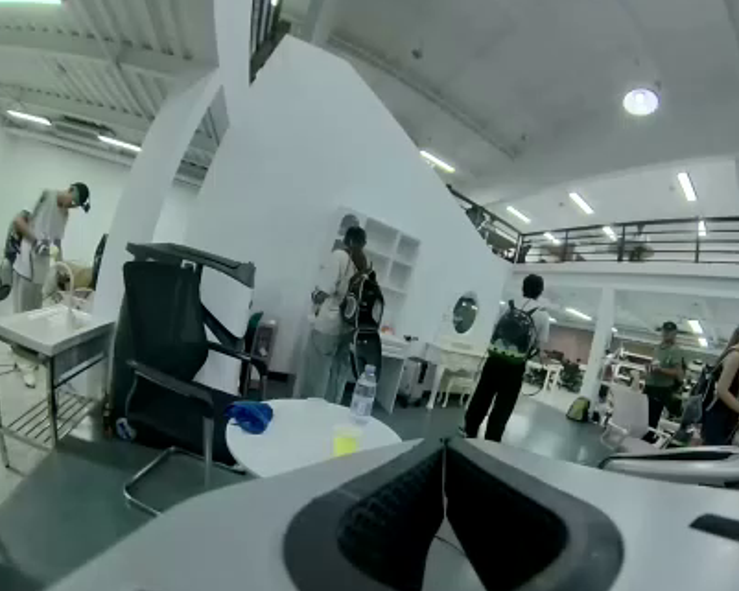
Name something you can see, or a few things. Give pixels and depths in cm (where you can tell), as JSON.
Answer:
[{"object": "blue cup", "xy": [251, 415], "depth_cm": 70.0}, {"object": "black office chair", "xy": [172, 359]}]

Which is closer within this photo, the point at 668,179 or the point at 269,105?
the point at 269,105

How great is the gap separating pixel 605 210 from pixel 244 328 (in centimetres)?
808.0

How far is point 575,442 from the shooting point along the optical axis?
2463 mm

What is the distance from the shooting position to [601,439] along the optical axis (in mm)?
1694

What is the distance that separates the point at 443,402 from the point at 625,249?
15.177ft

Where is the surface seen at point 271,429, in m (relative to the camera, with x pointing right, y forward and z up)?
(-0.272, 0.706, -0.352)

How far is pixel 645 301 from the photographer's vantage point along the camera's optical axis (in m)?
3.394

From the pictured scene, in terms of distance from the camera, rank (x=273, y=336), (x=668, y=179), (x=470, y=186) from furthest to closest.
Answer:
(x=470, y=186)
(x=668, y=179)
(x=273, y=336)

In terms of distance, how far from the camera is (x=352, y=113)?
2.822 meters

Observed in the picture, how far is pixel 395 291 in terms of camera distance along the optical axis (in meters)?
3.003

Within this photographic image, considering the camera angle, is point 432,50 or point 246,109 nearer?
point 246,109

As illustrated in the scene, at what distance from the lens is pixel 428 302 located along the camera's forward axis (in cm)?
329.3

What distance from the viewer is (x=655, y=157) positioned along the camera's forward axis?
123.66 inches

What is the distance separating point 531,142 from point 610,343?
16.926ft

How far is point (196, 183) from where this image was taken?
4256 mm

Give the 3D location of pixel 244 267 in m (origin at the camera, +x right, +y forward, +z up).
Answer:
(-0.694, 1.535, 0.152)

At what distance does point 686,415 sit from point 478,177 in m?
7.958
